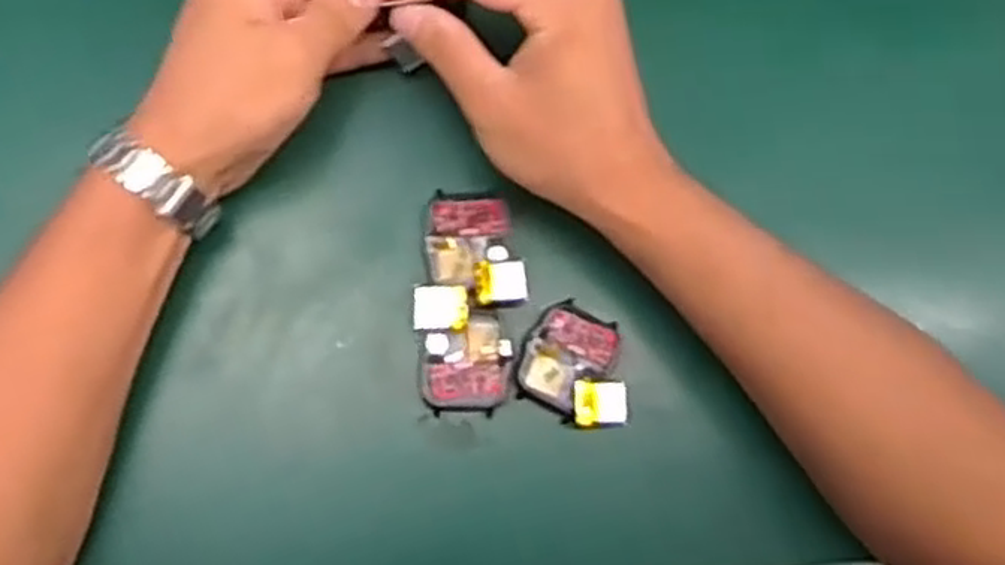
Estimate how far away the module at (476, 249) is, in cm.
44.8
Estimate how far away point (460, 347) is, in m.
0.432
